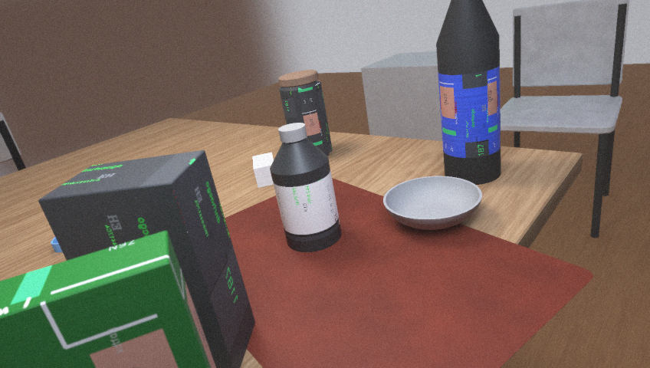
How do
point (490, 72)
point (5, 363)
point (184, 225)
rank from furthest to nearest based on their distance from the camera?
point (490, 72), point (184, 225), point (5, 363)

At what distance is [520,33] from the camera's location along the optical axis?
1919 mm

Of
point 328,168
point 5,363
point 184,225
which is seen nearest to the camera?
point 5,363

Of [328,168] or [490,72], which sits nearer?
[328,168]

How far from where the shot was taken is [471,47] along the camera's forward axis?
1.709ft

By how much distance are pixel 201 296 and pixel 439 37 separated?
424mm

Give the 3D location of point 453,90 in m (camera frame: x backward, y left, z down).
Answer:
(-0.552, -0.162, -0.118)

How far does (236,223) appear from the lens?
0.61 metres

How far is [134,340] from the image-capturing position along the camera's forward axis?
0.21 metres

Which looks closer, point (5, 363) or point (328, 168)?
point (5, 363)

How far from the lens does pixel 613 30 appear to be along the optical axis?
1.73m

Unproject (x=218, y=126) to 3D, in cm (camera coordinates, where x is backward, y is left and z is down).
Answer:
(-114.8, 28.0, -15.0)

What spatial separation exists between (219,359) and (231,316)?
34mm

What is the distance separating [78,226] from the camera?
304mm

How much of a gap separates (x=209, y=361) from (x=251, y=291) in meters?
0.20

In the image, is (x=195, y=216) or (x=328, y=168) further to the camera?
(x=328, y=168)

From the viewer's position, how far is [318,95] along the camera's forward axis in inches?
29.40

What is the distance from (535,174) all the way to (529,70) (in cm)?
159.3

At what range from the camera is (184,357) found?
8.98 inches

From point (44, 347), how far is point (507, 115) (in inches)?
74.38

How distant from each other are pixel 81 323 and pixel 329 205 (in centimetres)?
31.9

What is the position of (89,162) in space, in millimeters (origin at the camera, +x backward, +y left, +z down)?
(-1042, 561, -52)

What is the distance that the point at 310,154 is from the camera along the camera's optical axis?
477 millimetres
